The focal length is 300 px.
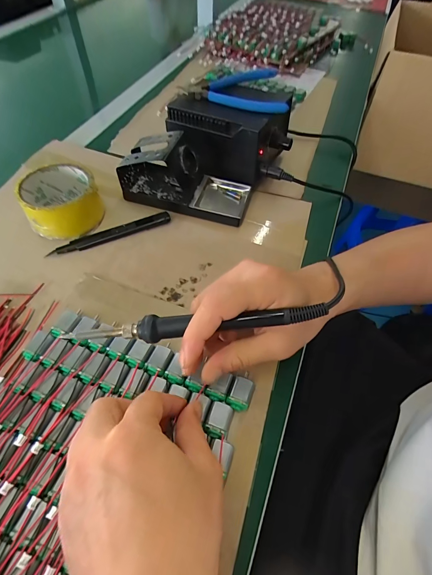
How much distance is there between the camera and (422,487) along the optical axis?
0.892ft

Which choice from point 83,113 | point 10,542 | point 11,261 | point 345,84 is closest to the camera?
point 10,542

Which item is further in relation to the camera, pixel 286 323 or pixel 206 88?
pixel 206 88

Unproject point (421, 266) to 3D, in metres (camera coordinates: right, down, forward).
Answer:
(0.201, -0.021, 0.299)

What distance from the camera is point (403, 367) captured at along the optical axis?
0.494m

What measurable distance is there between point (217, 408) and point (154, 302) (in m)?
0.129

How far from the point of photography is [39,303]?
317mm

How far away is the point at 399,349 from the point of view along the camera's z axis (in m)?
0.504

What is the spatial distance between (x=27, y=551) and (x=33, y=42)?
4.083ft

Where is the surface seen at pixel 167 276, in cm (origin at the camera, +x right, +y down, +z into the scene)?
(-5.5, -1.3, 34.3)

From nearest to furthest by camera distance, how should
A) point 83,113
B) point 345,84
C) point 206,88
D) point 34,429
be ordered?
point 34,429 < point 206,88 < point 345,84 < point 83,113

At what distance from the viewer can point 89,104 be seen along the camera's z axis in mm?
1091

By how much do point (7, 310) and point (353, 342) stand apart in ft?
1.604

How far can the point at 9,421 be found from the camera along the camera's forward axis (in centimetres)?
24.0

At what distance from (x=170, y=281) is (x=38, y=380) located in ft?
0.508

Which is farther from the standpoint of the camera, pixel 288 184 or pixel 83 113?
pixel 83 113

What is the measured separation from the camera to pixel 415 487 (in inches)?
10.94

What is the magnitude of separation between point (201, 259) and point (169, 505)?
0.251m

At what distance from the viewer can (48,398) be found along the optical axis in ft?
0.827

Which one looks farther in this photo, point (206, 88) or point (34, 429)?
point (206, 88)

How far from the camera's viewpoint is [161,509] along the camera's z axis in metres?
0.144

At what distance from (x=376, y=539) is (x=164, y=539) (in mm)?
270

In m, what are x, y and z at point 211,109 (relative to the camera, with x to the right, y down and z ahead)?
(-0.005, -0.234, 0.400)
